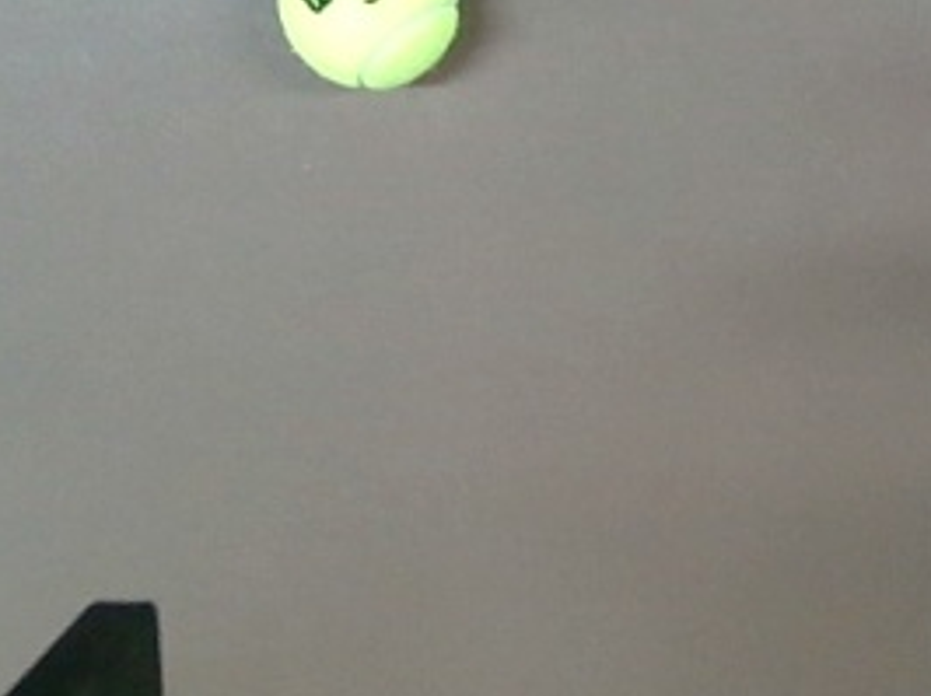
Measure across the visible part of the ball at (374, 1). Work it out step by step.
Actual size ≈ 6.7 cm
Endpoints: (278, 1), (456, 1)
Apparent size = 456 − 278 = 178 px
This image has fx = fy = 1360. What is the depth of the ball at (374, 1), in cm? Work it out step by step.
Distance = focal length × actual size ÷ apparent size = 1360 × 6.7 ÷ 178 = 51.2 cm
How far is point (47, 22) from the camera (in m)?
0.565
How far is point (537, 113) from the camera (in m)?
0.571
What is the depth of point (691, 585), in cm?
60.4
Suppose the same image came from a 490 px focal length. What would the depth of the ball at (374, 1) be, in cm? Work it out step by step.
Distance = focal length × actual size ÷ apparent size = 490 × 6.7 ÷ 178 = 18.4 cm
